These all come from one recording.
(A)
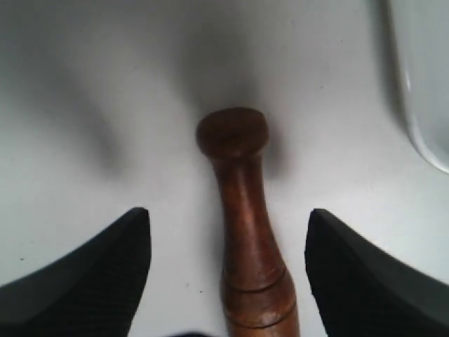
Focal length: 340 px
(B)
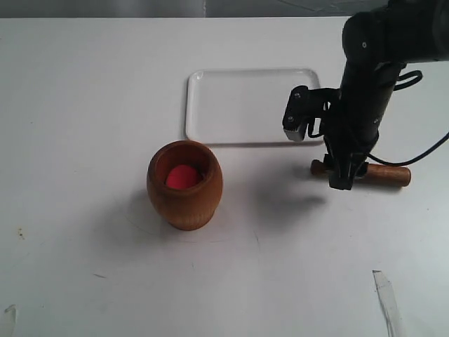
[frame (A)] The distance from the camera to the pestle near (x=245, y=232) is 12.3 cm.
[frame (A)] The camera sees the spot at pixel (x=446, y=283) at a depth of 15.7 cm.
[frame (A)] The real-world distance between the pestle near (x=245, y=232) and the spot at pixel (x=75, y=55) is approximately 8.4 cm.
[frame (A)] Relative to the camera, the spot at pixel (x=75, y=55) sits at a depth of 11.8 cm.
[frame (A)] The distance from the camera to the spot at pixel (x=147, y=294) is 16.1 cm.
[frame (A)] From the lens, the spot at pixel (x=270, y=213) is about 14.3 cm away.
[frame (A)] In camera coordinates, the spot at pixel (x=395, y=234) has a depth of 14.6 cm.
